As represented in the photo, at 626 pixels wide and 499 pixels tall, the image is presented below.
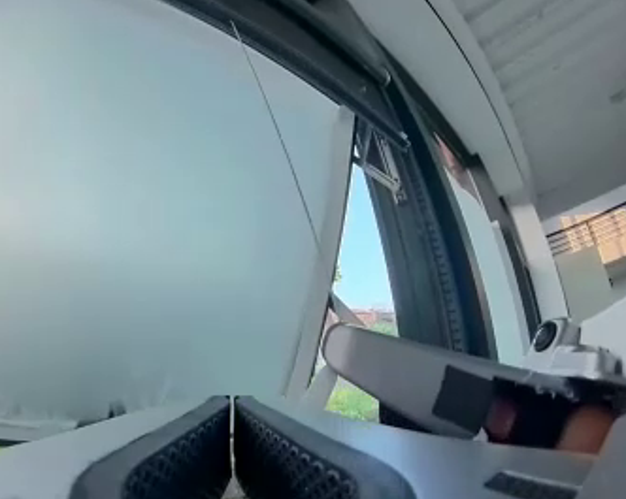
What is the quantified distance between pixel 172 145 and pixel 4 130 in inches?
9.75

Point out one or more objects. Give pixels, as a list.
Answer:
- cord (285,153)

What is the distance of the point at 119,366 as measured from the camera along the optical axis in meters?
0.338

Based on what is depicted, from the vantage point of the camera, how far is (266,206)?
533 millimetres

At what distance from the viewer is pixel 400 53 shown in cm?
130.2

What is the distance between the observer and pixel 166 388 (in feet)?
1.287

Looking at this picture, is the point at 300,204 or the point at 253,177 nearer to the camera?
the point at 253,177

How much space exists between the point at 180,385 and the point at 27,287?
287 mm

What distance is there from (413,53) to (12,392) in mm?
1852

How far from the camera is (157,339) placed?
38.4cm

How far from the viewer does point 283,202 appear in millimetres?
563

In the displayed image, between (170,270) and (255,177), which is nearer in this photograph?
(170,270)

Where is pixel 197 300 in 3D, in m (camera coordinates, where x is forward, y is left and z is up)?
(0.433, 0.186, -0.084)

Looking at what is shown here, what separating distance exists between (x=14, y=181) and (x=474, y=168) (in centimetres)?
253.3

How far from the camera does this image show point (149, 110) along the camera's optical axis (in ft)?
1.195

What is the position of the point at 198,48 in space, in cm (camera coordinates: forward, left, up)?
(41.8, 17.9, 36.3)

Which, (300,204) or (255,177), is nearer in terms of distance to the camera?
(255,177)

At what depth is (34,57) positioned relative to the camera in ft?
0.754
